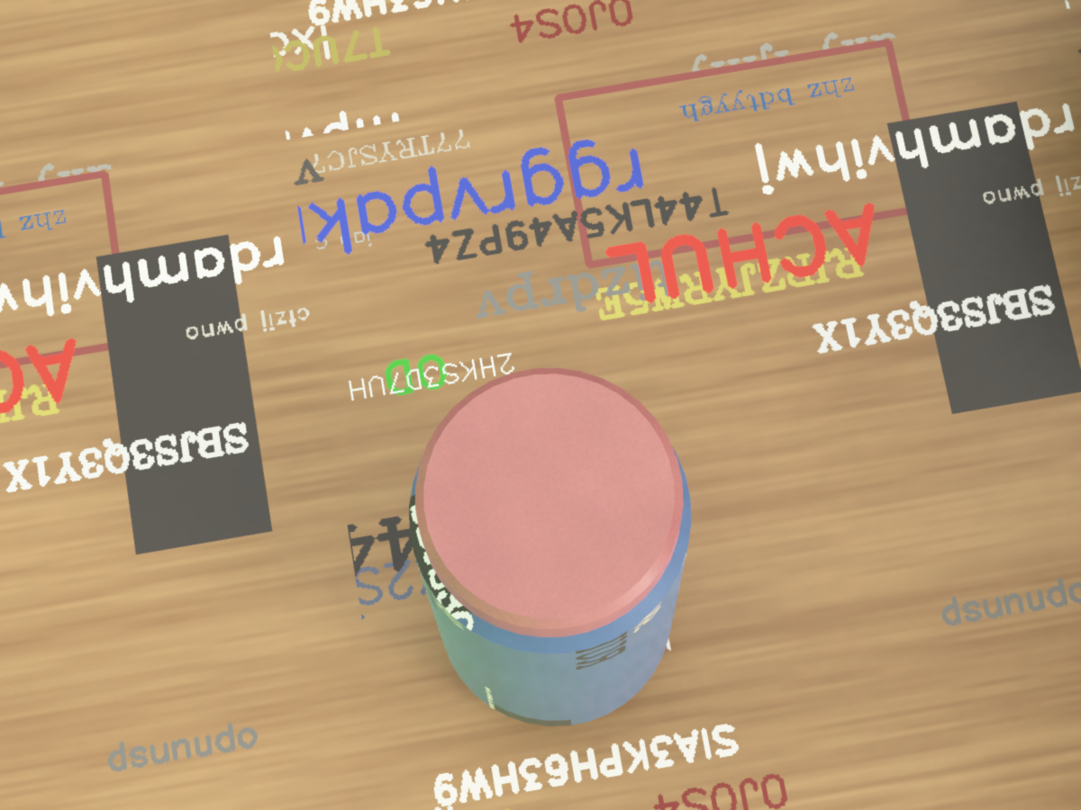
Pixel [607, 547] is how far from the camera? I need it in mm. Leave out the unit.
549
The jar @ [551, 543] is how far from the camera? I need it in mm. Leave out the unit.
550
Pixel [429, 350] is how far from the camera? I need it in mm. Leave out the unit.
720
Pixel [414, 510] is how far from the camera? I need it in mm. Leave out the unit.
571
Pixel [179, 187] is how far from the camera? I need it in mm. Leave out the unit.
734
